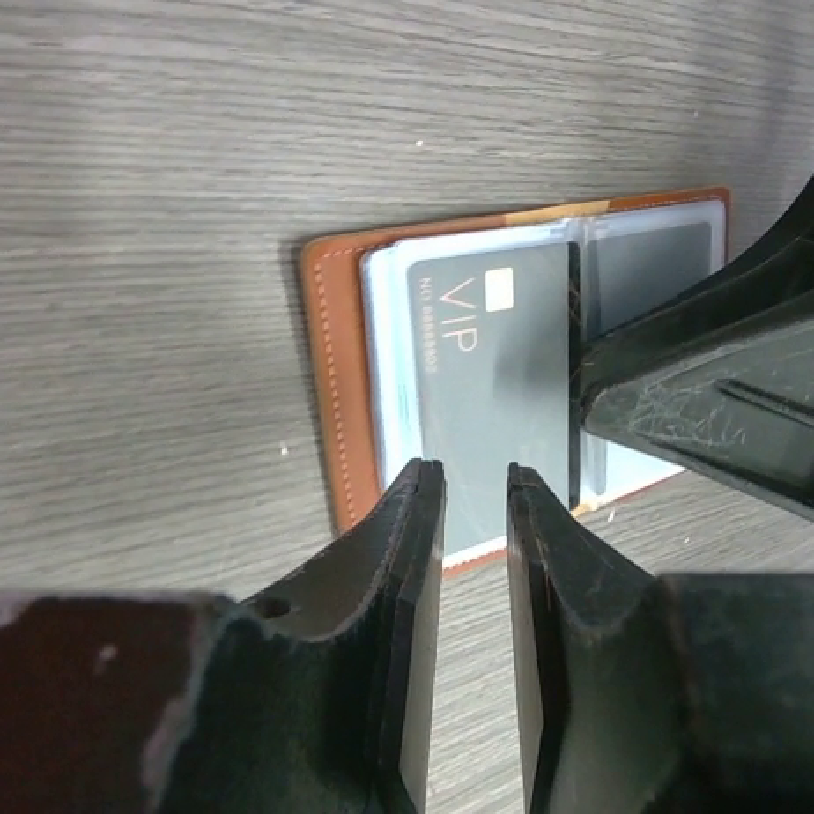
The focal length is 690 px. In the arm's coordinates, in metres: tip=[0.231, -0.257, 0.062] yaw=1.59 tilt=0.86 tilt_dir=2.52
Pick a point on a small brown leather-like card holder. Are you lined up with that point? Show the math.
Small brown leather-like card holder: pixel (332, 392)
Where the gripper would land, going straight down: (388, 437)
Gap right in the image: about -0.013 m
Gap up in the image: about 0.013 m
Image right, in the arm's axes = (cos(yaw), sin(yaw)) = (cos(1.59), sin(1.59)) = (-0.019, 1.000)
Image up, in the arm's axes = (-sin(yaw), cos(yaw)) = (-1.000, -0.019)
Move = gap right * image right + gap up * image up = -0.013 * (-0.019, 1.000) + 0.013 * (-1.000, -0.019) = (-0.013, -0.013) m
Target = tip + move = (0.231, -0.257) + (-0.013, -0.013) = (0.218, -0.270) m
Distance to move = sqrt((-0.013)^2 + (-0.013)^2) = 0.018 m
Lined up (within 0.02 m)? 0.018 < 0.02, so yes
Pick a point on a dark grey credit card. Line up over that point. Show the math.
Dark grey credit card: pixel (490, 365)
Where the gripper would land, going straight down: (388, 437)
Gap right in the image: about 0.031 m
Gap up in the image: about 0.016 m
Image right, in the arm's axes = (cos(yaw), sin(yaw)) = (cos(1.59), sin(1.59)) = (-0.019, 1.000)
Image up, in the arm's axes = (-sin(yaw), cos(yaw)) = (-1.000, -0.019)
Move = gap right * image right + gap up * image up = 0.031 * (-0.019, 1.000) + 0.016 * (-1.000, -0.019) = (-0.017, 0.031) m
Target = tip + move = (0.231, -0.257) + (-0.017, 0.031) = (0.214, -0.226) m
Distance to move = sqrt((-0.017)^2 + 0.031^2) = 0.035 m
Lined up to begin with (within 0.02 m)? 0.035 >= 0.02, so no
